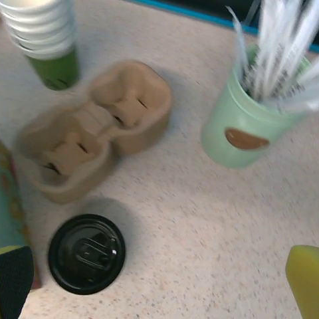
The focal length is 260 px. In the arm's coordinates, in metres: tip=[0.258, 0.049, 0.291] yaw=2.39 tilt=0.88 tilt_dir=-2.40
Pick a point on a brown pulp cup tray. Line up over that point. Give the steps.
Brown pulp cup tray: at (96, 126)
Where the gripper would land: (137, 272)
Offset right in the picture ≈ -0.056 m
Offset up in the picture ≈ 0.167 m
Picture right, in the arm's axes = (cos(yaw), sin(yaw)) = (cos(2.39), sin(2.39)) = (-0.731, 0.683)
Picture up, in the arm's axes = (-sin(yaw), cos(yaw)) = (-0.683, -0.731)
Move = offset right × picture right + offset up × picture up = -0.056 × (-0.731, 0.683) + 0.167 × (-0.683, -0.731) = (-0.073, -0.160) m
Goal = tip + move = (0.258, 0.049) + (-0.073, -0.160) = (0.185, -0.111) m
Distance to move = √((-0.073)² + (-0.160)²) = 0.176 m
Lined up already (within 0.02 m)? 0.176 ≥ 0.02, so no
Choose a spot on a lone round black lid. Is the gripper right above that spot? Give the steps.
Lone round black lid: at (86, 252)
Where the gripper would land: (137, 272)
Offset right in the picture ≈ -0.064 m
Offset up in the picture ≈ 0.023 m
Picture right, in the arm's axes = (cos(yaw), sin(yaw)) = (cos(2.39), sin(2.39)) = (-0.731, 0.683)
Picture up, in the arm's axes = (-sin(yaw), cos(yaw)) = (-0.683, -0.731)
Move = offset right × picture right + offset up × picture up = -0.064 × (-0.731, 0.683) + 0.023 × (-0.683, -0.731) = (0.031, -0.061) m
Goal = tip + move = (0.258, 0.049) + (0.031, -0.061) = (0.289, -0.012) m
Distance to move = √(0.031² + (-0.061)²) = 0.068 m
Lined up (within 0.02 m)? 0.068 ≥ 0.02, so no
